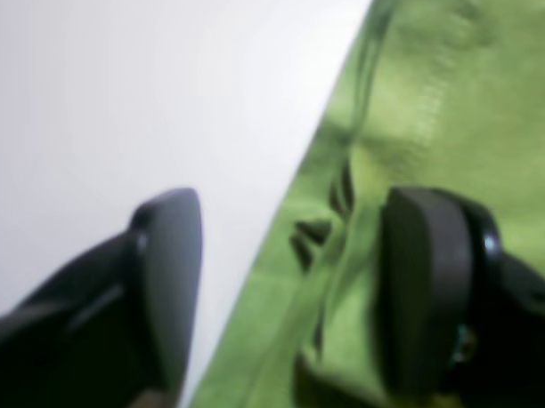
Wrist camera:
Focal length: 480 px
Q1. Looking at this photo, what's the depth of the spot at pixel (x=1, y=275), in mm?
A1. About 130 mm from the camera.

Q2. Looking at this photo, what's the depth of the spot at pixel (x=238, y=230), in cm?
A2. Somewhere near 12.6 cm.

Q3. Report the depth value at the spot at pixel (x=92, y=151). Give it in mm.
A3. About 138 mm.

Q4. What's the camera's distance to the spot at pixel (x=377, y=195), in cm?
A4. The depth is 12.0 cm.

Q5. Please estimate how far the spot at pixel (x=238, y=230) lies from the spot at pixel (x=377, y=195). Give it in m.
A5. Roughly 0.037 m in a straight line.

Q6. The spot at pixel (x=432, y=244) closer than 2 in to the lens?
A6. no

